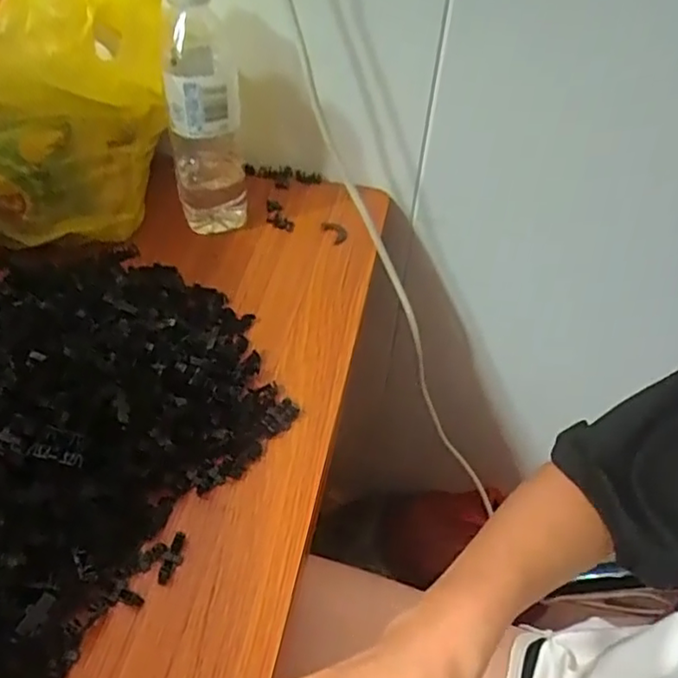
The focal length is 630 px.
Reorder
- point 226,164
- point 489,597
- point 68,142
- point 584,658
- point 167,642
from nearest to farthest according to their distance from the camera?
point 489,597, point 167,642, point 584,658, point 68,142, point 226,164

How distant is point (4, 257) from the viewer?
59.0cm

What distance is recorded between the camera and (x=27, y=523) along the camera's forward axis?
36.8cm

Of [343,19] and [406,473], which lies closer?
[343,19]

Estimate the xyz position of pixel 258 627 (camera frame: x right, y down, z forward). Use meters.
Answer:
(-0.049, 0.177, 0.366)

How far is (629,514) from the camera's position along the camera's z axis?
32.4cm

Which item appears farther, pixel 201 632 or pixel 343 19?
pixel 343 19

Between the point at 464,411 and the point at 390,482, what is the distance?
20.0cm

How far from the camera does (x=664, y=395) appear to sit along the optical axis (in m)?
0.326

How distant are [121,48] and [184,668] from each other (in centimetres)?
50.5

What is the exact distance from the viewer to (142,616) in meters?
0.370

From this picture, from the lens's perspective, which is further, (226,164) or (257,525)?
(226,164)

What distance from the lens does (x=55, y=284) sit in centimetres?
52.6

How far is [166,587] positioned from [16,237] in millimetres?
363

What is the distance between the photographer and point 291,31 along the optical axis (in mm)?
583

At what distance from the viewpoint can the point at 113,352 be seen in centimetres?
44.6

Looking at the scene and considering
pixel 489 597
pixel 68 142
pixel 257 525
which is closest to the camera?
pixel 489 597

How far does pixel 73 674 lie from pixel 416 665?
0.225 m

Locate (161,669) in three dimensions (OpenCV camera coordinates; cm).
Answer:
(-10.5, 19.6, 34.8)

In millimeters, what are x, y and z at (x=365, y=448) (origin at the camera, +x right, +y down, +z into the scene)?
(39, 165, 927)

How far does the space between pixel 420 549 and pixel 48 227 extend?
2.215ft

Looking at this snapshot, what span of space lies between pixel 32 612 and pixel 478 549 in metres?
0.255

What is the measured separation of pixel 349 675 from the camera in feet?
0.760
